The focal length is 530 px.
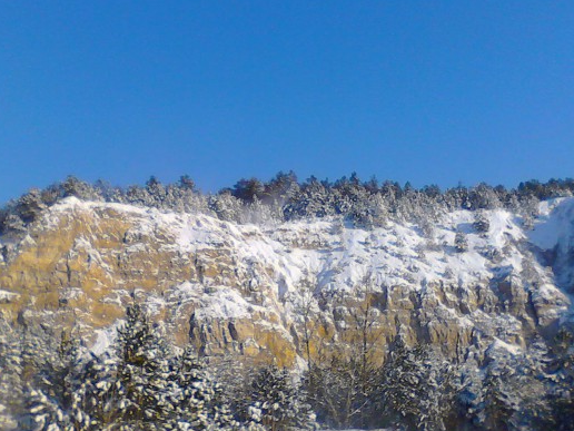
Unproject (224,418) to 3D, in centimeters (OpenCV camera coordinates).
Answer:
(-222, 712, 1836)

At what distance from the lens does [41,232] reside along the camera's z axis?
197 feet

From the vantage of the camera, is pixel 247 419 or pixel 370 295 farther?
pixel 370 295

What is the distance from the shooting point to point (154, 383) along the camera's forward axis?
13.5 m

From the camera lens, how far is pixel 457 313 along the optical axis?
244 ft

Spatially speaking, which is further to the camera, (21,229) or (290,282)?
(290,282)

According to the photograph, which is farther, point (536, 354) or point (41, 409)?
point (536, 354)

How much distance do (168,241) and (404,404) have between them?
1803 inches

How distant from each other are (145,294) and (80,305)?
7.65 m

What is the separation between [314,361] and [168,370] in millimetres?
51015

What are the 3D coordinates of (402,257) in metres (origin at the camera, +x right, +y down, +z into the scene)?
(16.74, 6.27, 78.81)

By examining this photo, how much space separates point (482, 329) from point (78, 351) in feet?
226

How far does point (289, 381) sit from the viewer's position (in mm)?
23687

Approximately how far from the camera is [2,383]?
47.5 feet

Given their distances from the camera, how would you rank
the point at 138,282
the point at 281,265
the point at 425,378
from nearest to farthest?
the point at 425,378, the point at 138,282, the point at 281,265

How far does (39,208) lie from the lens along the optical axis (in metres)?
61.6

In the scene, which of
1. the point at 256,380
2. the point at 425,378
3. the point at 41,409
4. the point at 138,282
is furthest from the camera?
the point at 138,282

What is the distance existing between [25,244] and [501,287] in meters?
63.0

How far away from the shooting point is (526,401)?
20831 mm

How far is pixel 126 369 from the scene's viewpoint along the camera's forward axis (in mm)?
12941

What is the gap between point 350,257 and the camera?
7896cm

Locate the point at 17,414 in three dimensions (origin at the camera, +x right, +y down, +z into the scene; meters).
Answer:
(-5.77, 4.26, 10.90)

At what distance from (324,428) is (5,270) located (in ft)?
115
